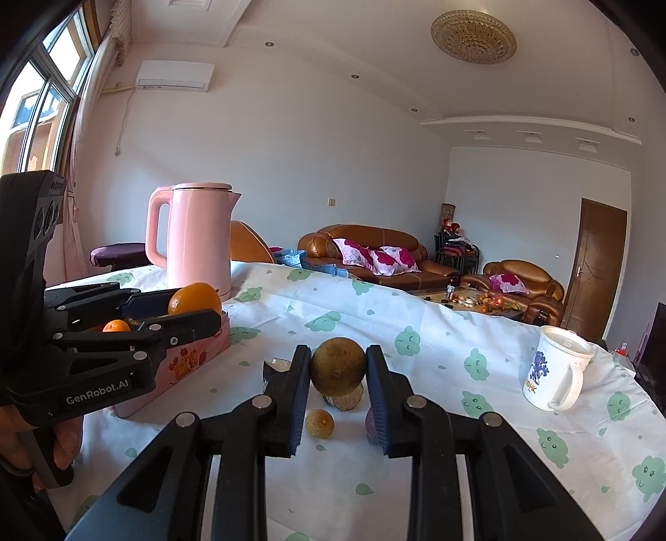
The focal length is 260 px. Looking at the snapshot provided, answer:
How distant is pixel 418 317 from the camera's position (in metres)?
0.422

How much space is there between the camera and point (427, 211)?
4079mm

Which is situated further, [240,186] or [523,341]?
[240,186]

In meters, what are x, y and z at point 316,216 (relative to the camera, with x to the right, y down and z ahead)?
(-0.236, -0.836, 2.949)

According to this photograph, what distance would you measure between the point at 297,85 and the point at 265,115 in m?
0.590

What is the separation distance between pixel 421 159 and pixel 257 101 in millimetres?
2785

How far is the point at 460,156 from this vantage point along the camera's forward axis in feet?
12.946

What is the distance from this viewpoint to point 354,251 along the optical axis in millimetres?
2593

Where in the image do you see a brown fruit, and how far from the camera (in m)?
(338, 371), 0.105 m

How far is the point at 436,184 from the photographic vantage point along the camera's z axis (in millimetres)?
4067

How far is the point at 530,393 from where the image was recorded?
255 mm

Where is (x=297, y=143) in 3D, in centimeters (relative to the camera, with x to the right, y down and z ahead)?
(-43.5, -161.1, 253.8)

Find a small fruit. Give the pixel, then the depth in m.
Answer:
(319,423), 0.196 m

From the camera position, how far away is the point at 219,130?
2006mm

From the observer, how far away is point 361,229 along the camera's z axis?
3.115 meters

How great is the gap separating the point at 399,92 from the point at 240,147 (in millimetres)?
2256

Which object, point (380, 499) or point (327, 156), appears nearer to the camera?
point (380, 499)

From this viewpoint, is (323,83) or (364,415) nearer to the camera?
(364,415)

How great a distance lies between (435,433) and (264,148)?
2.854 m
